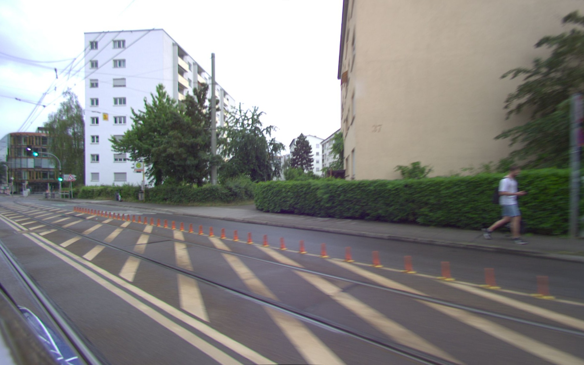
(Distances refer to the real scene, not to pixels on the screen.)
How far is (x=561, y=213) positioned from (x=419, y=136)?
5.72m

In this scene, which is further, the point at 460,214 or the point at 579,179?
the point at 460,214

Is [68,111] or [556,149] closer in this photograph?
[556,149]

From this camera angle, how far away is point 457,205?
9.50 metres

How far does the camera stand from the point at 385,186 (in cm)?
1121

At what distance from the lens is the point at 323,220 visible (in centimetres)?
1255

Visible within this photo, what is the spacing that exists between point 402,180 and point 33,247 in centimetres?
1164

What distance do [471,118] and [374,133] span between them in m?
3.91

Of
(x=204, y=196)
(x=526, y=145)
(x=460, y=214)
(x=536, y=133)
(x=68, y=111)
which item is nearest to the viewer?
(x=460, y=214)

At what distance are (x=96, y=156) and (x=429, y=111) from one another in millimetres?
48244

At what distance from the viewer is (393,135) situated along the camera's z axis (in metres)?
12.9

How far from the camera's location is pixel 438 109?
41.6ft

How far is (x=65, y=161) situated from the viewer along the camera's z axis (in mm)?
49121

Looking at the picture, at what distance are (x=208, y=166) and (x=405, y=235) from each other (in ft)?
57.0

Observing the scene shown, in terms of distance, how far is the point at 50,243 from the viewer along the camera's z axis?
27.0ft

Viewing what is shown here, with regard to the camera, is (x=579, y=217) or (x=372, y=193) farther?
(x=372, y=193)

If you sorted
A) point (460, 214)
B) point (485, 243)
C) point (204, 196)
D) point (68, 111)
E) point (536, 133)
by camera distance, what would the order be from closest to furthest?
point (485, 243) → point (460, 214) → point (536, 133) → point (204, 196) → point (68, 111)

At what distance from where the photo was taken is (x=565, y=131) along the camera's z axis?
10.5m

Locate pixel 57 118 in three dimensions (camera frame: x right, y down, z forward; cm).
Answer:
(-3763, -998, 4966)

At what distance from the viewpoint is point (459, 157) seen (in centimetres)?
1251

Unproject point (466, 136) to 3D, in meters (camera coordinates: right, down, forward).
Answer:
(7.39, -1.81, 12.51)

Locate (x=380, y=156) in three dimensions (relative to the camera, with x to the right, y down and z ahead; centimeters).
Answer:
(400, -105, 1296)

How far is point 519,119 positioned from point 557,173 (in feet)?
16.8
